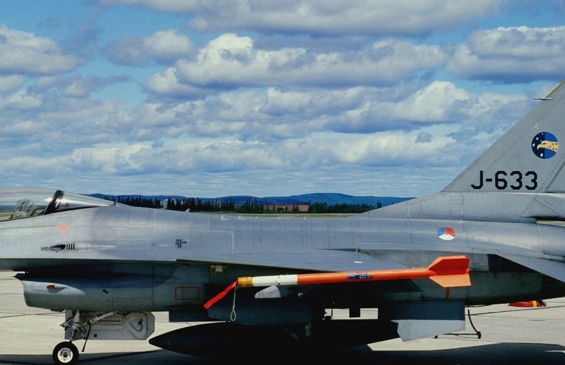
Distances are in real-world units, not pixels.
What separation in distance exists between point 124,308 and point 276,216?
2843 millimetres

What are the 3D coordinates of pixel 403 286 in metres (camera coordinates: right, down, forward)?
(1.80, 1.56, 13.35)

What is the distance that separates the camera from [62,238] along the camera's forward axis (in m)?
13.4

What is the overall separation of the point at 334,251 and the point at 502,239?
102 inches

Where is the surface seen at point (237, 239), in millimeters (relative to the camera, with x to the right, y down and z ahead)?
(-688, 877, 13664)

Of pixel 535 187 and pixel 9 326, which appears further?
pixel 9 326

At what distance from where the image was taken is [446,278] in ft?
38.3

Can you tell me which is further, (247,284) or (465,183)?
(465,183)

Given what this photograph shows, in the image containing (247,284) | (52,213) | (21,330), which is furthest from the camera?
(21,330)

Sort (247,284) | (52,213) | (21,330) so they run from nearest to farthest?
(247,284) → (52,213) → (21,330)

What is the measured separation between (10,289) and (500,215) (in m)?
17.4

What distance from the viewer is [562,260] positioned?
1377 cm

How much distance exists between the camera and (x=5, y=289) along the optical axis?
1054 inches

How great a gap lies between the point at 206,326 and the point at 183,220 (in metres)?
1.72

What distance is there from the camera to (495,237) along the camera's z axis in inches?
549

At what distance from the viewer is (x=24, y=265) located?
13.4 m

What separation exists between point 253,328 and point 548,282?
179 inches

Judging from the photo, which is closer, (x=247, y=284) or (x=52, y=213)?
(x=247, y=284)

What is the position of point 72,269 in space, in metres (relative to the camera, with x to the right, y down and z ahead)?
(-3.23, 1.34, 13.45)

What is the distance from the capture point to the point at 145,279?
43.5ft

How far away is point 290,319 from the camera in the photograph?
13003 millimetres

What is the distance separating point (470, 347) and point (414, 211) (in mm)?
3347

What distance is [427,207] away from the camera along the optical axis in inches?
567
